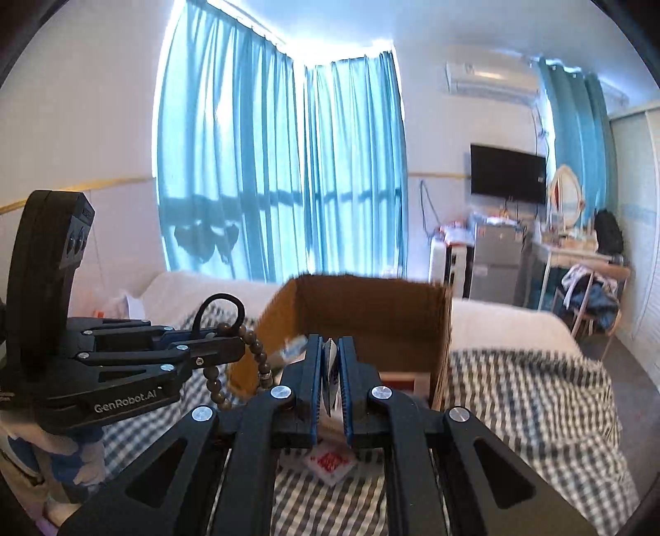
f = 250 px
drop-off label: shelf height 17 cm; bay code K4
Estimate the distance that separates the surface at [275, 241] and the small red-printed packet near [331, 461].
Around 1.79 m

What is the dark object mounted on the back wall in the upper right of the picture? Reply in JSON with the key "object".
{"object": "flat-screen TV"}

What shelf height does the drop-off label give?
The label gives a shelf height of 17 cm.

Need the farther of the surface at [275, 241] and the small red-printed packet near [331, 461] from the camera.
The surface at [275, 241]

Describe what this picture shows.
A gripper is held over an open cardboard box on a bed with a black-and-white checked cover, in a bright room with blue curtains, a TV and a small fridge.

What's the distance to the surface at [282, 248] from the camera position?
Around 2.09 m

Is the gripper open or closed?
Nearly closed

